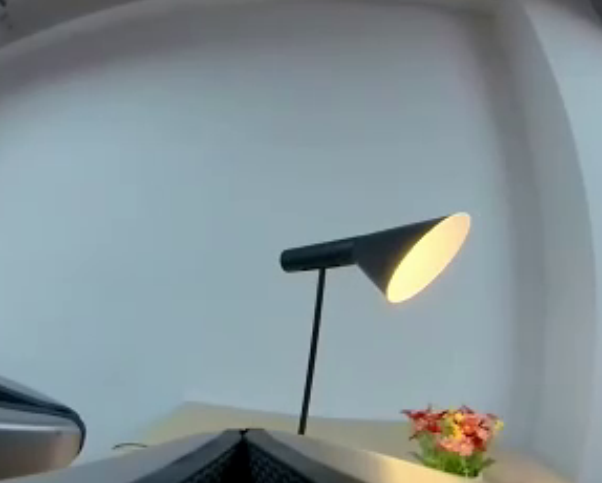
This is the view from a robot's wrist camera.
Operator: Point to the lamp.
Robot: x=397, y=253
